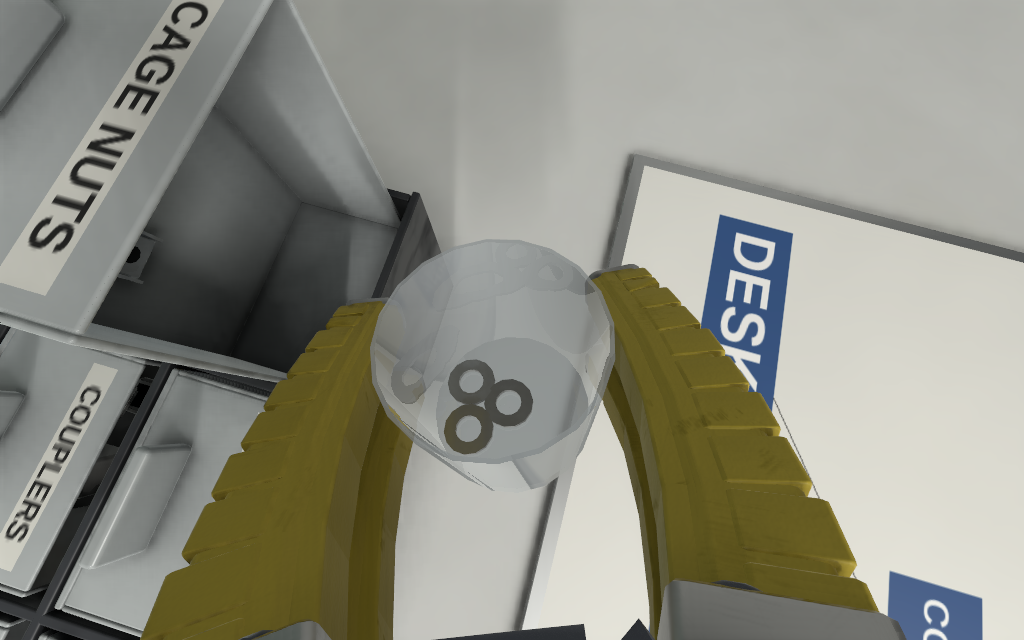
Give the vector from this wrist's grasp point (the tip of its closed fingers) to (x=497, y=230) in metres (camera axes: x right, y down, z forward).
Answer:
(-0.008, -0.083, 0.190)

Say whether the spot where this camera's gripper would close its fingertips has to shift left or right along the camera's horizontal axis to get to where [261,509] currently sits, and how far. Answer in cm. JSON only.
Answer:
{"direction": "left", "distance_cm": 3.9}

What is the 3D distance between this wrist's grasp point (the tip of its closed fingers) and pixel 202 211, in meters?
0.130

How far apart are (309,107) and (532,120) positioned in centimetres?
26.6

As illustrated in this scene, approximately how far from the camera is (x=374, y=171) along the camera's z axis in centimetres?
16.6

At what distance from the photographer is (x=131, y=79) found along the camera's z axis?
8.6 cm

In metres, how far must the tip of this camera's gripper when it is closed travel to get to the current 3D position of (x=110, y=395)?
0.164

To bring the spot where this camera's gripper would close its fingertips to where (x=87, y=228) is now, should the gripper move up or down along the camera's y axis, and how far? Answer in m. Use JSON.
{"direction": "up", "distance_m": 0.026}

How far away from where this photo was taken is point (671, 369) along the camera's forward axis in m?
0.090

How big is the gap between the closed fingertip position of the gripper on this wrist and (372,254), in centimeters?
10.3

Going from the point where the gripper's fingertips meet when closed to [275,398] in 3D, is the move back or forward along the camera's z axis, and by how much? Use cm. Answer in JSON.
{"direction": "back", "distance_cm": 5.0}

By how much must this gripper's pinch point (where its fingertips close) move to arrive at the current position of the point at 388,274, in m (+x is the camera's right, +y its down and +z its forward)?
(-0.051, -0.029, 0.036)

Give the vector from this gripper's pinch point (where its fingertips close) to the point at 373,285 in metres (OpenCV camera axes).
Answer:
(-0.067, -0.026, 0.061)

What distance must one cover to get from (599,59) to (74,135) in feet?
1.324

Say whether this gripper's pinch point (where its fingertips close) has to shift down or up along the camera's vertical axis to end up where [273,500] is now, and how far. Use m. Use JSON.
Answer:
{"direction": "down", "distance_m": 0.024}

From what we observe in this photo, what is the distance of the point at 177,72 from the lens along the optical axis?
3.42 inches

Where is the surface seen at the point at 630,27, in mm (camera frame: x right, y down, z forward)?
(115, -284, 393)

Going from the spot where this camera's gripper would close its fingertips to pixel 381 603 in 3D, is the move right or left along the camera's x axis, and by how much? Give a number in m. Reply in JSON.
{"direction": "left", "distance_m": 0.024}

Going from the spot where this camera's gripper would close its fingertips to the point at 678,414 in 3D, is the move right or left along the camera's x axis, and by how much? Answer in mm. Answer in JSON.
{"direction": "right", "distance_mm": 37}

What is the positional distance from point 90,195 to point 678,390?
0.405ft
